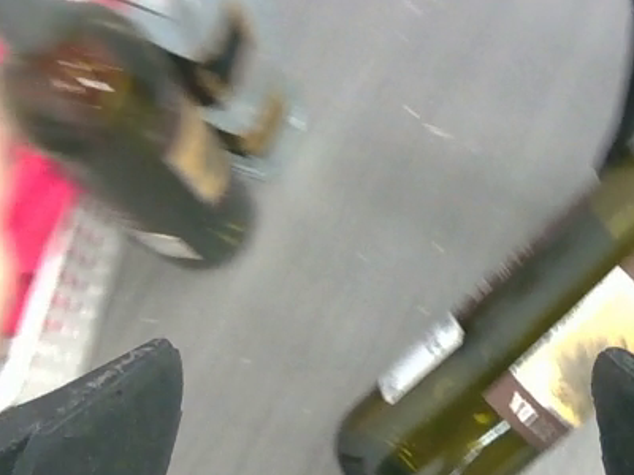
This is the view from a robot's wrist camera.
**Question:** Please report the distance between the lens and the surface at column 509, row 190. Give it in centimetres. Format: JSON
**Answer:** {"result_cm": 45.9}

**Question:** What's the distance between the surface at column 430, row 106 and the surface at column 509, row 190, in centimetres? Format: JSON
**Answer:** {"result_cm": 8.4}

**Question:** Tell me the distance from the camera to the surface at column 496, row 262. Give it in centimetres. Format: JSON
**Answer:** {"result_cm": 44.4}

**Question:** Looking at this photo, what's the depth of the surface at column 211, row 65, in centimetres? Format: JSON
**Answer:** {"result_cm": 35.3}

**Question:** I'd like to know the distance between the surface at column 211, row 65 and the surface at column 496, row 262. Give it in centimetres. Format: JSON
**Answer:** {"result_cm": 21.9}

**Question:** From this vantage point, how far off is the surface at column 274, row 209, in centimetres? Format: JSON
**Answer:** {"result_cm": 48.3}

